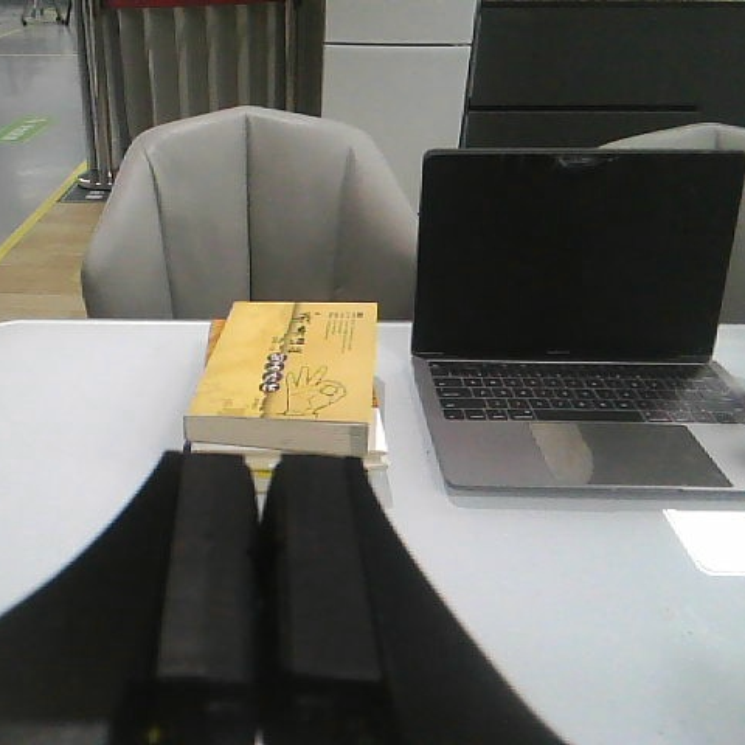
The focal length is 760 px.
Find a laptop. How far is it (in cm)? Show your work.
Position in the image: (575, 264)
Edges: (413, 321), (717, 321)
Size in pixels = 717 - 413 = 304 px
Actual size: about 29.7 cm
Distance from the camera = focal length * actual size / size in pixels = 760 * 29.7 / 304 = 74.2 cm
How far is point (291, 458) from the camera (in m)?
0.113
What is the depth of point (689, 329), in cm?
76.2
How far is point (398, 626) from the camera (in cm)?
7.8
